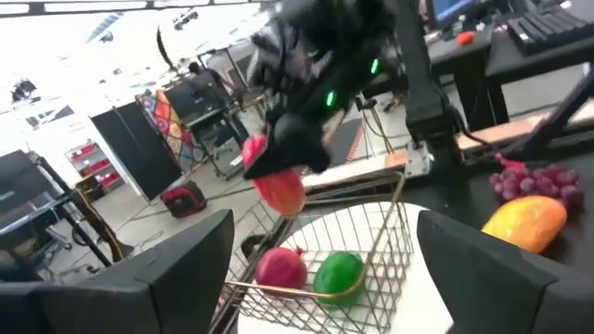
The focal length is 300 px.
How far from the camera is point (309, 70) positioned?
0.311 m

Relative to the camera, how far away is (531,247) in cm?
33.9

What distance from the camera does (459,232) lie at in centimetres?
8.4

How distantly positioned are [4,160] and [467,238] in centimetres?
347.5

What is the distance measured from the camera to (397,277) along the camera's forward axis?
41.6 centimetres

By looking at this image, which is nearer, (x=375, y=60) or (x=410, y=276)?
(x=375, y=60)

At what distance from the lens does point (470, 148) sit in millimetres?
603

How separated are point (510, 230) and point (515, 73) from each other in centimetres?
63.2

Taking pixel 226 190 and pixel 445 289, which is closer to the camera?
pixel 445 289

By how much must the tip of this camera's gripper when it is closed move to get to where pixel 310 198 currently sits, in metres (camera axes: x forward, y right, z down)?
(0.637, 0.016, 0.051)

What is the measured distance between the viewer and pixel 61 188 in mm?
2706

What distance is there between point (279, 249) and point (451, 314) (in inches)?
16.08

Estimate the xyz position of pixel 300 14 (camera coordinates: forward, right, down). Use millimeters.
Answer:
(272, 0, -142)

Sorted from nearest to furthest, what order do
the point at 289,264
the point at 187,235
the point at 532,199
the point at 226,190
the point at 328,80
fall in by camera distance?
the point at 187,235 < the point at 328,80 < the point at 532,199 < the point at 289,264 < the point at 226,190

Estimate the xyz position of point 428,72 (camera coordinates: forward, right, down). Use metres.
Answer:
(0.522, 0.225, -0.170)

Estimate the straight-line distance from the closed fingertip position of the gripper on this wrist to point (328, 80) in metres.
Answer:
0.233

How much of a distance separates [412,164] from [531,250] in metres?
0.315

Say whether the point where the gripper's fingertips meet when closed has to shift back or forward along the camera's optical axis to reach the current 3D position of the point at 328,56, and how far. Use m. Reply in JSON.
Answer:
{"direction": "forward", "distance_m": 0.198}

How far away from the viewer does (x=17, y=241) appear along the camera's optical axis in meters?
2.482

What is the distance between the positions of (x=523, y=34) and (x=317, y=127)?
872 mm

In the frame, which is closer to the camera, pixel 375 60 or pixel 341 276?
pixel 375 60

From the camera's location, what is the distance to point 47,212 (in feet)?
8.590

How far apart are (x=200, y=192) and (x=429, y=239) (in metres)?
4.008

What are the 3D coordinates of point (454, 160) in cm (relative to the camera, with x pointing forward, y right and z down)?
(56.6, 29.3, -1.7)

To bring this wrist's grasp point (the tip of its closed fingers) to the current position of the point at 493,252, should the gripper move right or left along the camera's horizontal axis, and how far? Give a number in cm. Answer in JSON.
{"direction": "right", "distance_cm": 3.6}

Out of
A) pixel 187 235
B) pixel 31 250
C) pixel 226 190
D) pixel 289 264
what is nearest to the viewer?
pixel 187 235

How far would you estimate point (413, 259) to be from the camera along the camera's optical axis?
43.4 cm
